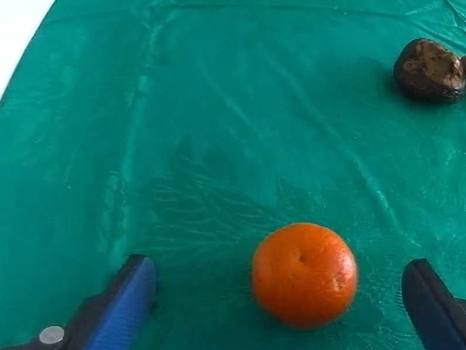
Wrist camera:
Q: Zoomed in at the top of this image and scrolling down, which of the orange located at [305, 275] or the dark shrivelled fruit located at [430, 69] comes into view first?
A: The dark shrivelled fruit
Q: Splitting the image down the middle and listing items per half, on which half's list, left or right, does the orange located at [305, 275] not appear?
A: Left
Q: Does the orange located at [305, 275] sit sideways between the dark shrivelled fruit located at [430, 69] and the image's right edge?
A: No
Q: Comparing closeness to the camera, which of these claims is a mistake: the orange located at [305, 275] is nearer or the dark shrivelled fruit located at [430, 69] is nearer?
A: The dark shrivelled fruit is nearer
